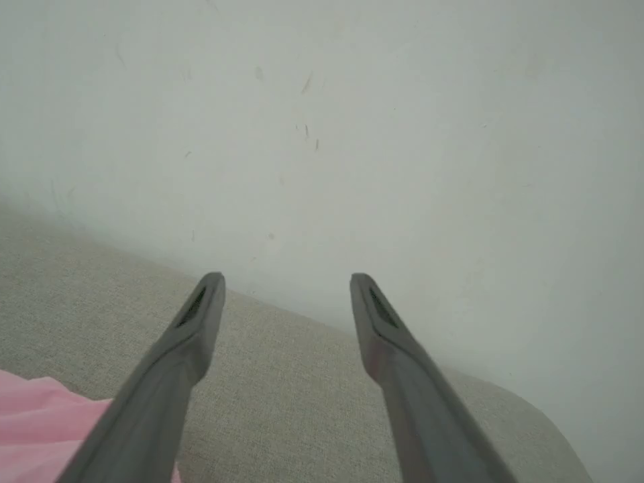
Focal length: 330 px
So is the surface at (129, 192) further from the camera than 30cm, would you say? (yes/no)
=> yes
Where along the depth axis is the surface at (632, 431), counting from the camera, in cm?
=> 57cm
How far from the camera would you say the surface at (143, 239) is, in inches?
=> 21in
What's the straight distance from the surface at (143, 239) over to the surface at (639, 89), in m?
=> 0.71m
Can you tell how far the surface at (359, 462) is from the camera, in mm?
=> 261mm
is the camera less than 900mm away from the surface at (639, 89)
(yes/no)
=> yes
